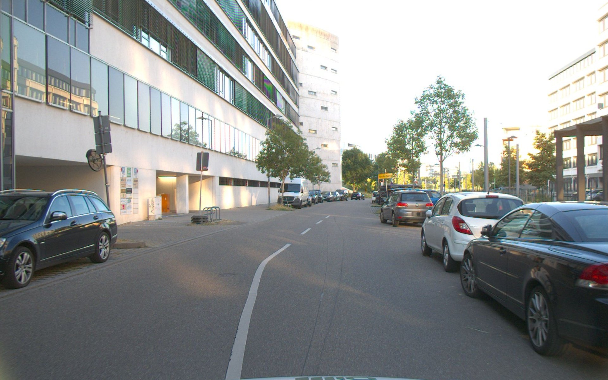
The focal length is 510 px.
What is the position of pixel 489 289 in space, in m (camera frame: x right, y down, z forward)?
(2.42, 1.31, 6.85)

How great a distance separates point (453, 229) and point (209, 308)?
498 centimetres

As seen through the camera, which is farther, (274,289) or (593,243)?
(274,289)

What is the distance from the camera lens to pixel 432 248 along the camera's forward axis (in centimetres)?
1182

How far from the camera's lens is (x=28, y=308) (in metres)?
6.73

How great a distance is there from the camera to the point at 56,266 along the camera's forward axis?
344 inches

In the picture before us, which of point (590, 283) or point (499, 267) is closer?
point (590, 283)

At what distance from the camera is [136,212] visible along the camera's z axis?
23.4m

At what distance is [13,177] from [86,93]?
5.27 meters

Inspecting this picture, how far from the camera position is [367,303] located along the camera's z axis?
7.10m

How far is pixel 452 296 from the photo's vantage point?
7.61m

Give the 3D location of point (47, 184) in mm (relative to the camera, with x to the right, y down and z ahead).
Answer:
(-11104, -119, 21736)

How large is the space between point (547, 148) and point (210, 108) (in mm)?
44497

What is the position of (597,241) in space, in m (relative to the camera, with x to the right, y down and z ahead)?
(2.63, 0.47, 4.66)

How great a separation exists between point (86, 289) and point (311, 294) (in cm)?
359

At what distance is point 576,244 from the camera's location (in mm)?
4423

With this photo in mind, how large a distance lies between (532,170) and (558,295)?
6377 cm

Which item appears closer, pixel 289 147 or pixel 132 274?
pixel 132 274

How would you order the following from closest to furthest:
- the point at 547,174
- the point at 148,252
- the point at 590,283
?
1. the point at 590,283
2. the point at 148,252
3. the point at 547,174

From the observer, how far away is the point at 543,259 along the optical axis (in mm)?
4907

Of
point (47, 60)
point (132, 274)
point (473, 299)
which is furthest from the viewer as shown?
point (47, 60)

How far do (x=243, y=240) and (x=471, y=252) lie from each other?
9.23m

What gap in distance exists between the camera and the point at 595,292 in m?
4.23
